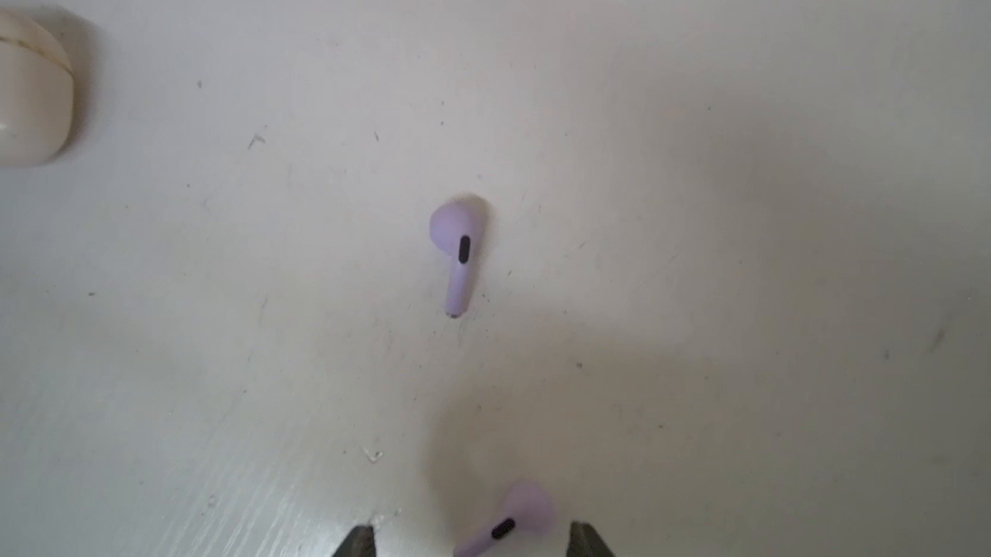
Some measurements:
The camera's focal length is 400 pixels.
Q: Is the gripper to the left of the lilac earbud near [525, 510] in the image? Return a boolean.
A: True
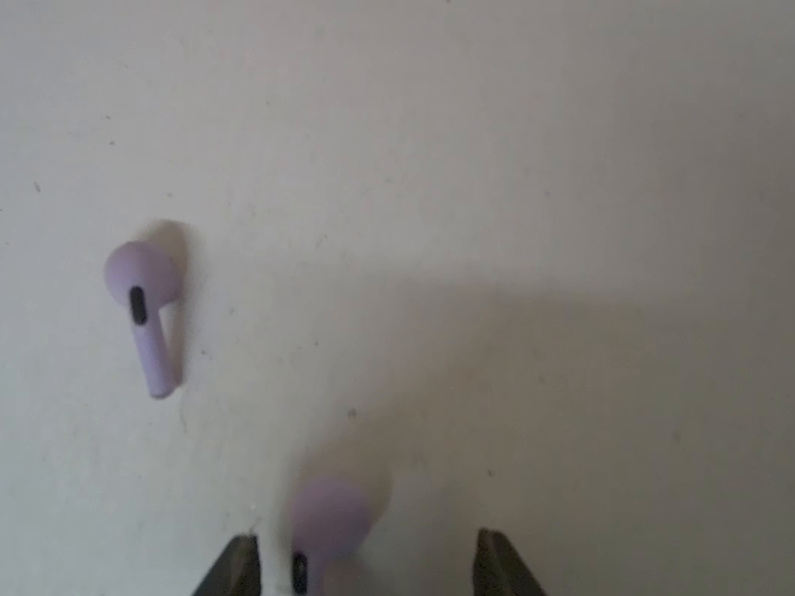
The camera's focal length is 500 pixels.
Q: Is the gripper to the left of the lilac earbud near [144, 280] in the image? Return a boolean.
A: False
